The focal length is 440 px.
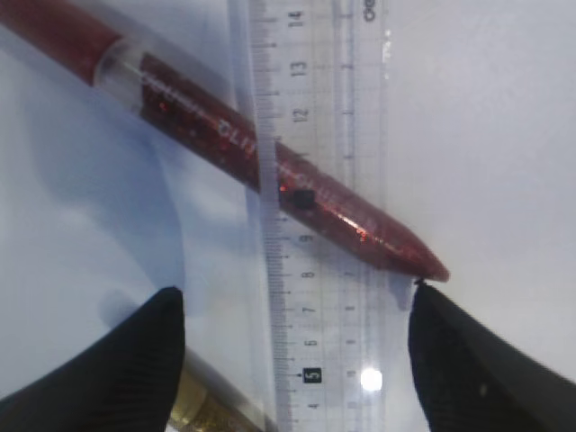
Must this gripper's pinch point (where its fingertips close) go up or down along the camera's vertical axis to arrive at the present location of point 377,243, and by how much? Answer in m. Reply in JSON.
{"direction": "up", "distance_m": 0.021}

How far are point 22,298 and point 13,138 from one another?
48mm

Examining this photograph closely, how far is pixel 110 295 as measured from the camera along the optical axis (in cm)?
12.9

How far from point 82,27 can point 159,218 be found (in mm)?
50

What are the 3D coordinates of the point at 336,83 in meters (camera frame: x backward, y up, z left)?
(-0.107, 0.028, -0.011)

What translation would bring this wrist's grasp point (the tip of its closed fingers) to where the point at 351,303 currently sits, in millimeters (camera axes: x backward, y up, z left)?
(-2, 3, -15)

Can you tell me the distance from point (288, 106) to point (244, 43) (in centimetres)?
1.9

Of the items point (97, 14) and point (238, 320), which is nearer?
point (97, 14)

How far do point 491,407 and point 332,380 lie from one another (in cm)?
6.4

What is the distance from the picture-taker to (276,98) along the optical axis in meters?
0.104

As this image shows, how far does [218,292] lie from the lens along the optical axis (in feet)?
0.420

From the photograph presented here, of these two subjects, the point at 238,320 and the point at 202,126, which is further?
the point at 238,320

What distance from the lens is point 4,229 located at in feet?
0.406

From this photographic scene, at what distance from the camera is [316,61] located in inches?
4.14

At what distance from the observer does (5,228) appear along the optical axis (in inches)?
4.87

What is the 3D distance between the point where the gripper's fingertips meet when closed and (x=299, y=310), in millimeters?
3

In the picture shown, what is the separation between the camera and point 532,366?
0.261 feet

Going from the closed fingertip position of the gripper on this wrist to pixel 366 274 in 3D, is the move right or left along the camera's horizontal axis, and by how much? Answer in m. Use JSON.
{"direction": "right", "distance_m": 0.019}

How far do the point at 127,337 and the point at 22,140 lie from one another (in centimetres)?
6.2

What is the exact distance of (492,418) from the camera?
2.95 inches

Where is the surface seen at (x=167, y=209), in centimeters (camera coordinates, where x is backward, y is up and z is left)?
(-12.0, -0.2, 3.3)

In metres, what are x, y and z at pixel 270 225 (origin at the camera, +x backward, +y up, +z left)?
(-0.112, -0.006, 0.005)

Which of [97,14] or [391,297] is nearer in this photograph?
[97,14]

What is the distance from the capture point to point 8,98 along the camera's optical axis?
11.3 cm
